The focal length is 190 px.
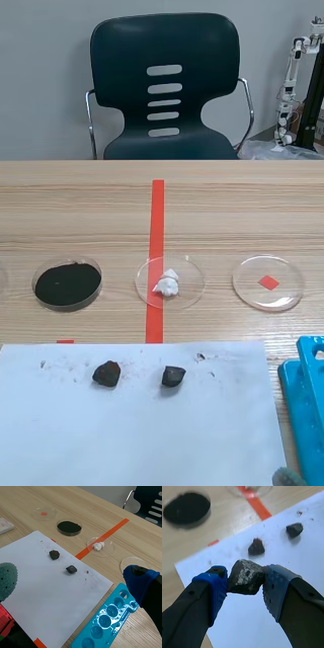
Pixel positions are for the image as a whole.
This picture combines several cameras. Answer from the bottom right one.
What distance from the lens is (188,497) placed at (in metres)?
0.336

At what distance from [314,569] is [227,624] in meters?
0.151

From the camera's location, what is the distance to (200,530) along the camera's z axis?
1.023 ft

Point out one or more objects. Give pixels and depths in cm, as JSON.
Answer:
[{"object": "mineral", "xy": [246, 576], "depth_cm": 12.5}]

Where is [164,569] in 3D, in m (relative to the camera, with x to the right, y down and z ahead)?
(-0.121, 0.003, 0.282)

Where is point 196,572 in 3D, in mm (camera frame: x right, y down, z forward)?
(-71, 8, 281)

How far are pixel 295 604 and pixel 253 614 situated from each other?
161mm

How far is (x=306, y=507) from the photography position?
0.338m

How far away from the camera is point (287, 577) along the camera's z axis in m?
0.113

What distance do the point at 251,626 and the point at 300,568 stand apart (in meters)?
0.113

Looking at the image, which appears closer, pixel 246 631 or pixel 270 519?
pixel 246 631

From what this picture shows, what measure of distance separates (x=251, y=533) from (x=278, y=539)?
0.147ft

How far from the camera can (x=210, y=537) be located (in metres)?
0.307

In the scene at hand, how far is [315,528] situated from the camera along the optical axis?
1.051 feet

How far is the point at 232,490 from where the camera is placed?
348 millimetres

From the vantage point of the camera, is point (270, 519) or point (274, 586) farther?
point (270, 519)

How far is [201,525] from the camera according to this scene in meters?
0.316

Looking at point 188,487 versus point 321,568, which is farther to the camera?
point 188,487
